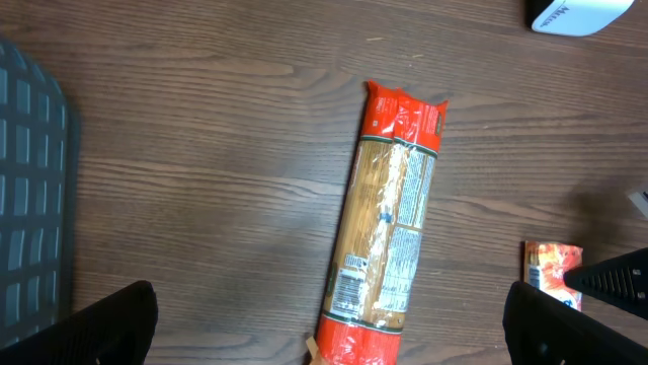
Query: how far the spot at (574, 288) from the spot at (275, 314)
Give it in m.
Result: 0.317 m
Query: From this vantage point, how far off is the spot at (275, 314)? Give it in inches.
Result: 13.2 in
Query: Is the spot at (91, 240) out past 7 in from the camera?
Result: Yes
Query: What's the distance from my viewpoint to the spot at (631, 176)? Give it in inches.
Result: 15.7 in
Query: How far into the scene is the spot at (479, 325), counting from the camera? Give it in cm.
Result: 36.1 cm
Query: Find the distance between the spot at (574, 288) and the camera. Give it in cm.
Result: 34.6 cm
